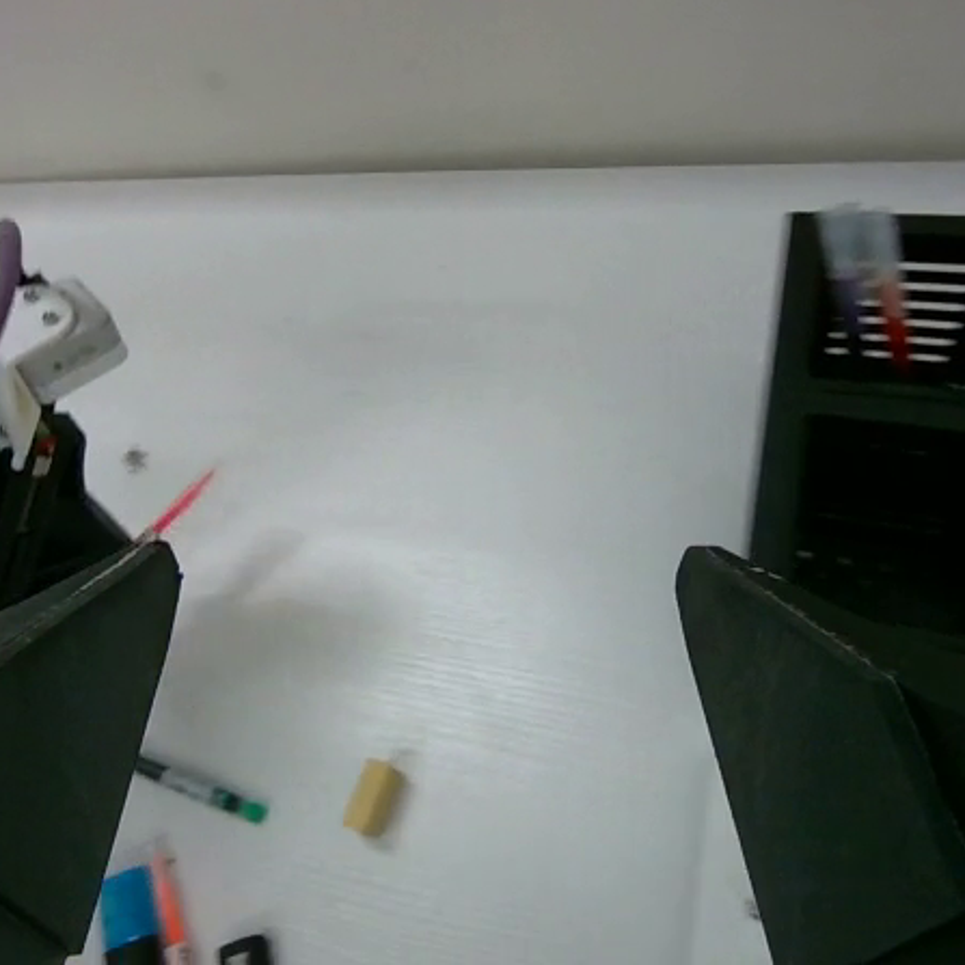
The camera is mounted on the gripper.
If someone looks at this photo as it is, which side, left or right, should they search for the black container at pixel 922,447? Right
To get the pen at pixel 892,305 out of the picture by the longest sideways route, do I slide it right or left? Left
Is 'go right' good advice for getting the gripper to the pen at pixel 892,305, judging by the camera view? Yes
